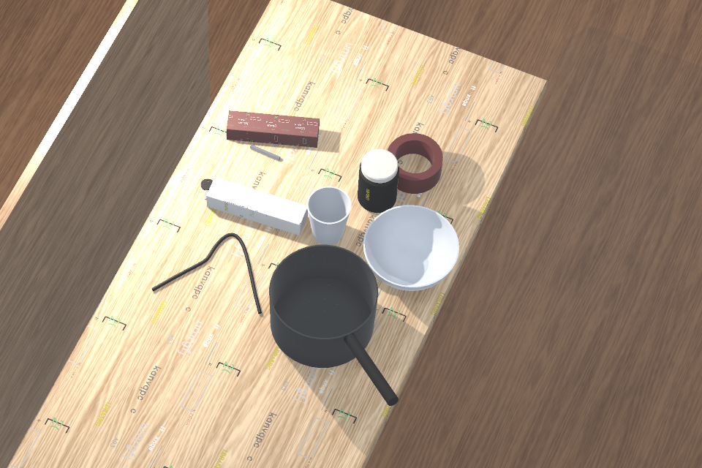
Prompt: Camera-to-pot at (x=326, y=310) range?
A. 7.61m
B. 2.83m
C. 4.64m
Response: C.

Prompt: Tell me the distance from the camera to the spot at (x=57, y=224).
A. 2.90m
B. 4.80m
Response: B.

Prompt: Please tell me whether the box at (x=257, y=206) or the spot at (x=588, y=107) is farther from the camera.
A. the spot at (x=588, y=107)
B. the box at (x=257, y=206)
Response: A.

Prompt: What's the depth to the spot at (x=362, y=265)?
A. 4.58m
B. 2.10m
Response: A.

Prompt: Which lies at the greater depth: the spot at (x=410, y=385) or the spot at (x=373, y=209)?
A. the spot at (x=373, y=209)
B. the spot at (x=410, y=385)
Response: B.

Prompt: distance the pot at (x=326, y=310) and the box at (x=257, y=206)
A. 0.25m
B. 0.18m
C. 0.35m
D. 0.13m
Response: A.

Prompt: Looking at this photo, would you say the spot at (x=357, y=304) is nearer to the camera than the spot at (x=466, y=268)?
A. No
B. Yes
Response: B.

